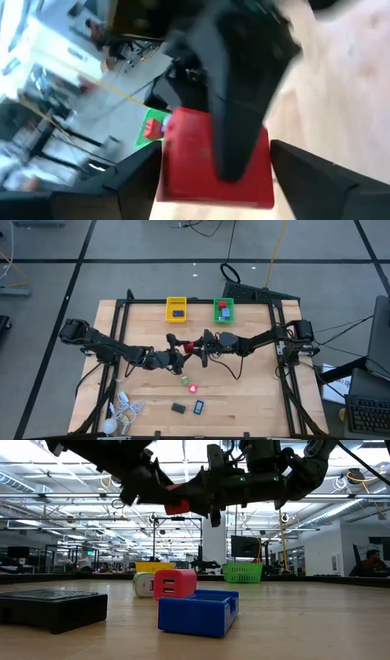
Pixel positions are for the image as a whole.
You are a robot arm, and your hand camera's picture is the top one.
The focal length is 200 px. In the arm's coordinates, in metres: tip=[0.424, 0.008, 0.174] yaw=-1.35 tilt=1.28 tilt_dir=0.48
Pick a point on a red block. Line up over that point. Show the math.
Red block: at (195, 177)
Spot straight below the gripper: (214, 146)
Error right in the image: about -0.007 m
Error up in the image: about -0.020 m
Image right, in the arm's axes = (cos(yaw), sin(yaw)) = (cos(-1.35), sin(-1.35)) = (0.219, -0.976)
Image up, in the arm's axes = (-sin(yaw), cos(yaw)) = (0.976, 0.219)
Move = error right * image right + error up * image up = -0.007 * (0.219, -0.976) + (-0.020) * (0.976, 0.219) = (-0.021, 0.002) m
New position = tip + move = (0.424, 0.008) + (-0.021, 0.002) = (0.403, 0.010) m
Length of the move = sqrt((-0.021)^2 + 0.002^2) = 0.021 m
Lined up to begin with (within 0.02 m)? 0.021 >= 0.02, so no
